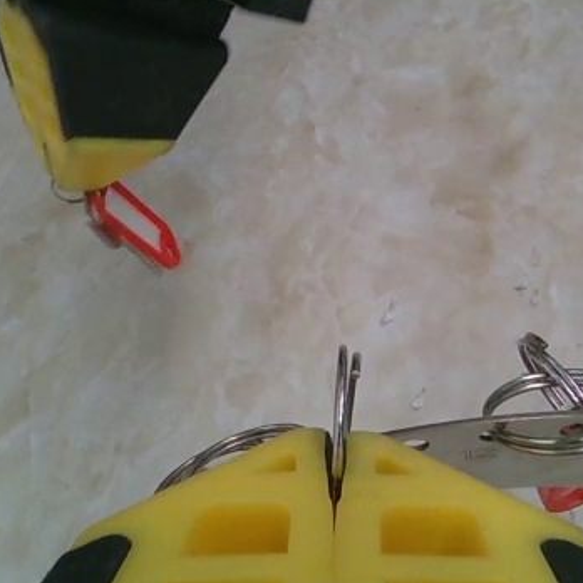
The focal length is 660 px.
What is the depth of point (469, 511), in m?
0.07
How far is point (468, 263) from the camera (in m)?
0.36
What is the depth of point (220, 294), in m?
0.41
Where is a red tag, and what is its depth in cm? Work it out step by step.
Location: (124, 218)
Endpoints: (119, 245), (150, 209)
Span in the image = √((150 - 119)² + (245 - 209)²) = 48 px
Real span ≈ 1.7 cm
Depth = focal length · real span / span in the image = 660 · 1.7 / 48 = 23.4 cm
